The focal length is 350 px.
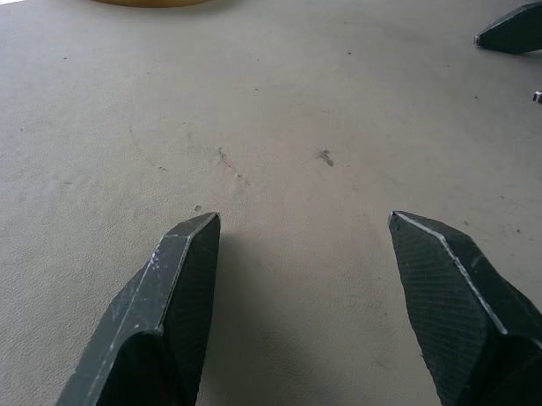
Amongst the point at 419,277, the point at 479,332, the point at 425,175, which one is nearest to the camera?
the point at 479,332

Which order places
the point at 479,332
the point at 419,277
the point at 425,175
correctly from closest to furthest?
the point at 479,332
the point at 419,277
the point at 425,175

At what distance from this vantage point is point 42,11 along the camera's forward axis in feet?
0.570

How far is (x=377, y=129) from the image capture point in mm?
152

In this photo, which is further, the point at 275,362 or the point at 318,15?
the point at 318,15

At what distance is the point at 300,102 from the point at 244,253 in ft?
0.269

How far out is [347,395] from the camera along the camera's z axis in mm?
83

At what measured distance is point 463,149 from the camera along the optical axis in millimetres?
151

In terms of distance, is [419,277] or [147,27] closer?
[419,277]

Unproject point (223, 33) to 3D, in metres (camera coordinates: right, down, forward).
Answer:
(-0.025, -0.090, 0.184)

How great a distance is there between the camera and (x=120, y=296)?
0.065 m

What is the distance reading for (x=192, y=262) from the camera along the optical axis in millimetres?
76

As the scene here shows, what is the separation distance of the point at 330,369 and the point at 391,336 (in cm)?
2.0

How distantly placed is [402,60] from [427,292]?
15.9cm

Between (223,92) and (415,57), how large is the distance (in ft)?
0.391

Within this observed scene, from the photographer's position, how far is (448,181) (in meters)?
0.137

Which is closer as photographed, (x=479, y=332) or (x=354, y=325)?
(x=479, y=332)

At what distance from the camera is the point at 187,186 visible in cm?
11.9

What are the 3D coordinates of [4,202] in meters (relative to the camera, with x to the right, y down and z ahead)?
(-0.081, 0.000, 0.105)

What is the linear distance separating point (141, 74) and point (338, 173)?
0.097 metres

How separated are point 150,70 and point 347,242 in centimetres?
11.5

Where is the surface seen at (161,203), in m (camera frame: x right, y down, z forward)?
(-0.036, 0.000, 0.113)

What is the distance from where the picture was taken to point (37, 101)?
13.4cm
